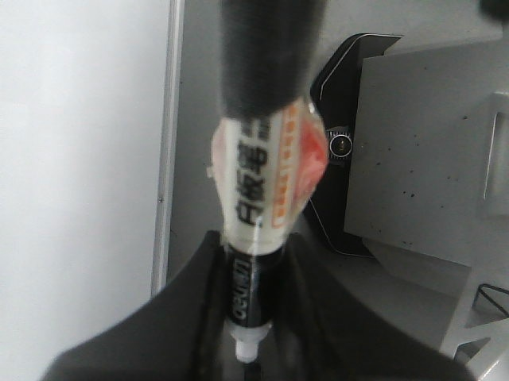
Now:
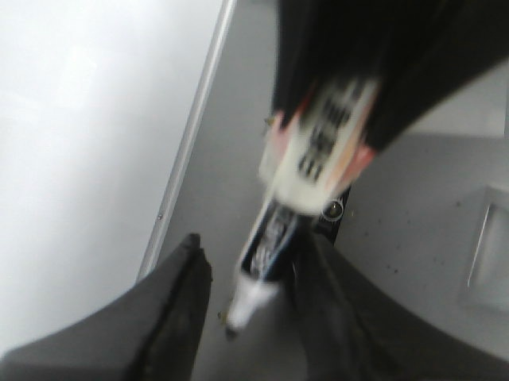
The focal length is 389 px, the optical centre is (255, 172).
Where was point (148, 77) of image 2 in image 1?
[111, 67]
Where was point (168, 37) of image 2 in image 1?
[120, 19]
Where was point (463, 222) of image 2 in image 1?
[472, 135]
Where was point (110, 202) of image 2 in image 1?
[108, 200]
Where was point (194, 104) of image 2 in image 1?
[168, 81]
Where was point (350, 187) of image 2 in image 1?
[355, 119]
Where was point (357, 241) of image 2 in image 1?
[371, 173]
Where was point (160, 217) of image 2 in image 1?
[163, 201]
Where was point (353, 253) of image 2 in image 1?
[369, 185]
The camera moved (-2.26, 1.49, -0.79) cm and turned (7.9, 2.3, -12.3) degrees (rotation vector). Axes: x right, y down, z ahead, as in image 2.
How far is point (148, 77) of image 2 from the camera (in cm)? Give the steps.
In image 1: (111, 67)
Lens distortion: small
With the camera's turn undone = (111, 67) rotated by (-7.9, -2.3, 12.3) degrees = (118, 92)
Parallax in x = 118 − 148 = -30 px
Pixels from centre = 118 − 255 = -137 px
Depth = (focal length × move right − pixels from centre × move ahead) ÷ parallax = (389 × (-2.26) − (-137) × (-0.79)) ÷ (-30) = (-879.14 − 108.23) ÷ (-30) = -987.37 ÷ (-30) = 32.9 cm
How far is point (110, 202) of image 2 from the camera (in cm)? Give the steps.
In image 1: (108, 200)
Lens distortion: small
With the camera's turn undone = (108, 200) rotated by (-7.9, -2.3, 12.3) degrees = (79, 220)
Parallax in x = 79 − 110 = -31 px
Pixels from centre = 79 − 255 = -176 px
Depth = (focal length × move right − pixels from centre × move ahead) ÷ parallax = (389 × (-2.26) − (-176) × (-0.79)) ÷ (-31) = (-879.14 − 139.04) ÷ (-31) = -1018.18 ÷ (-31) = 32.8 cm
